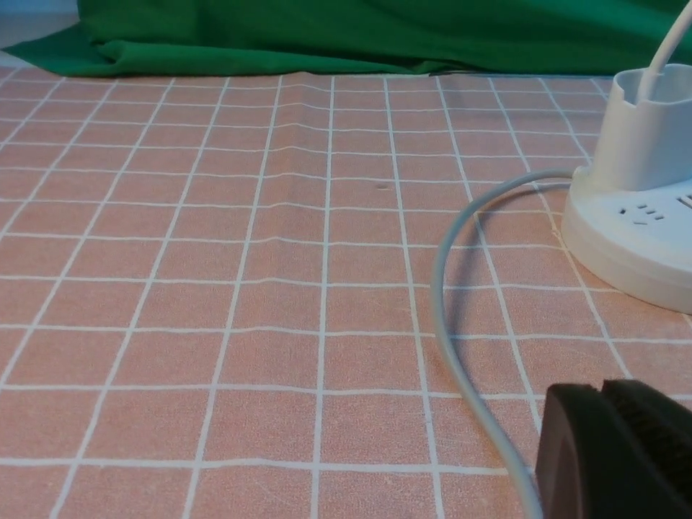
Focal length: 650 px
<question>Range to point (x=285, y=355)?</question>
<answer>Roughly 32 centimeters.</answer>
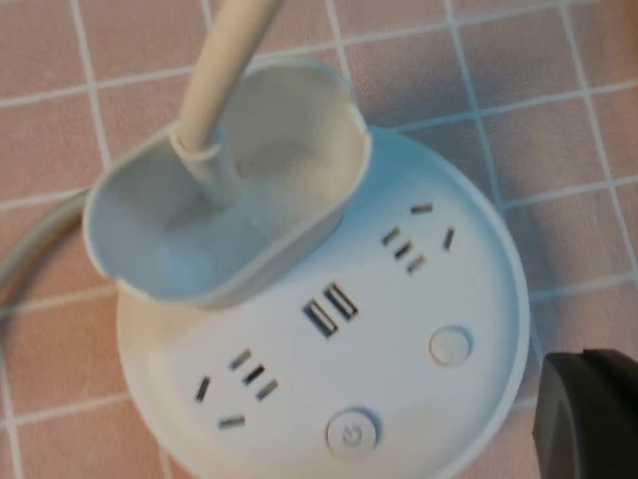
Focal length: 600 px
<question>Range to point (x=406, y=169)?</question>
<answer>Roughly 19 centimeters.</answer>
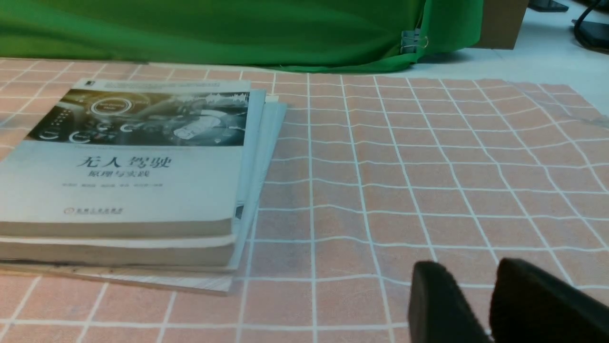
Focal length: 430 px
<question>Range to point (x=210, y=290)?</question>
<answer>Roughly 27 centimeters.</answer>
